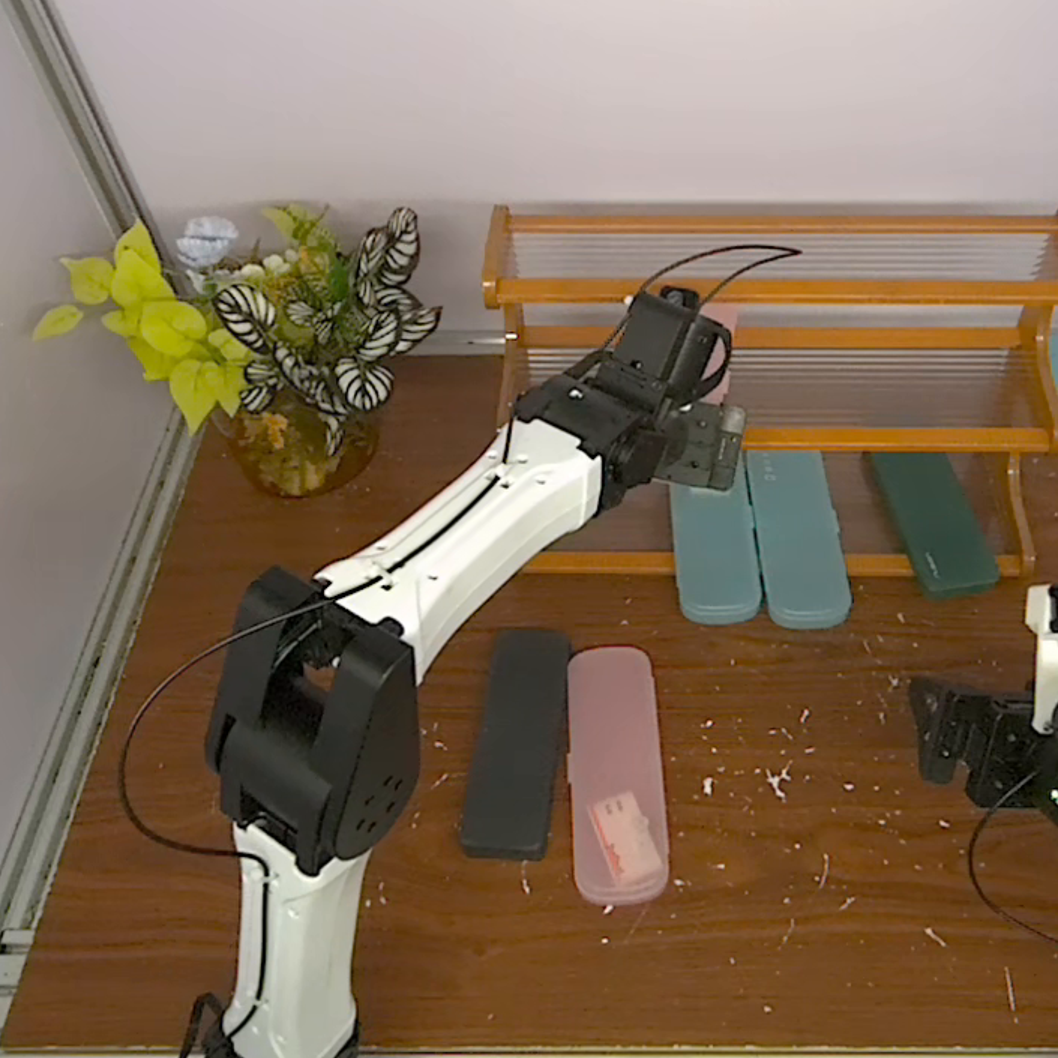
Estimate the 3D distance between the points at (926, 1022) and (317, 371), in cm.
67.9
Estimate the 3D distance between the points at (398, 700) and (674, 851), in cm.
43.3
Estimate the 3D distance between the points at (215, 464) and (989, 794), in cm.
82.4
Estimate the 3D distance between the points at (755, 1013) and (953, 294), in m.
0.565
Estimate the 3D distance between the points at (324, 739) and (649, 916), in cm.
43.0
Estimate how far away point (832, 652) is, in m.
0.987
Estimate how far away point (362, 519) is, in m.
1.116
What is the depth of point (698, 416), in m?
0.836
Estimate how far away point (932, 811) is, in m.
0.895
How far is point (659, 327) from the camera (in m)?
0.716
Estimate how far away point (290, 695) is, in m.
0.553
